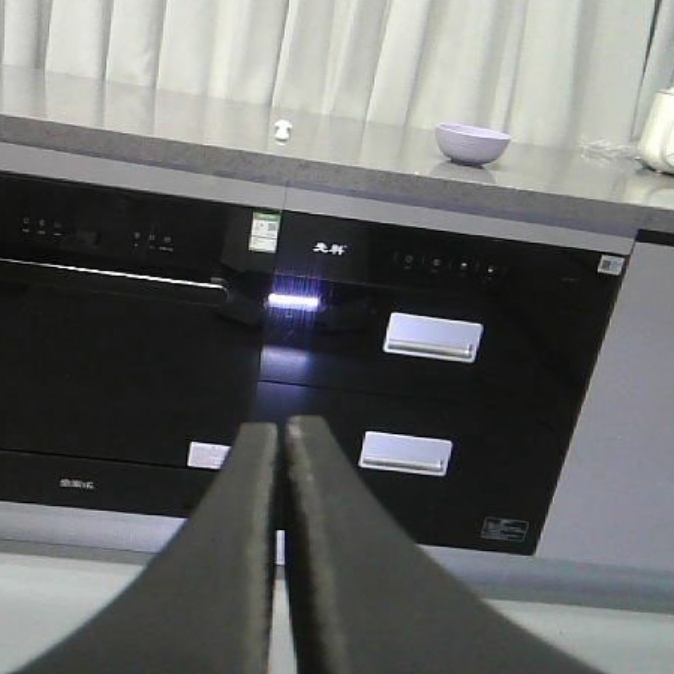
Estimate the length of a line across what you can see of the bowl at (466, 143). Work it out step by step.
True span ~ 11.5 cm
Opposite edges: (437, 138), (501, 151)
Apparent span = sqrt((501 - 437)**2 + (151 - 138)**2) = 65 px
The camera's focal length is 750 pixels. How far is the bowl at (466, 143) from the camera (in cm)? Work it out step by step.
Distance = focal length * true span / apparent span = 750 * 11.5 / 65 = 132.7 cm
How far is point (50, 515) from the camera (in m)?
1.40
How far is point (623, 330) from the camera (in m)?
1.25
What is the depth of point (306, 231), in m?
1.21
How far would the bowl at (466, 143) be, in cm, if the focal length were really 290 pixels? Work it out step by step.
Distance = focal length * true span / apparent span = 290 * 11.5 / 65 = 51.3 cm
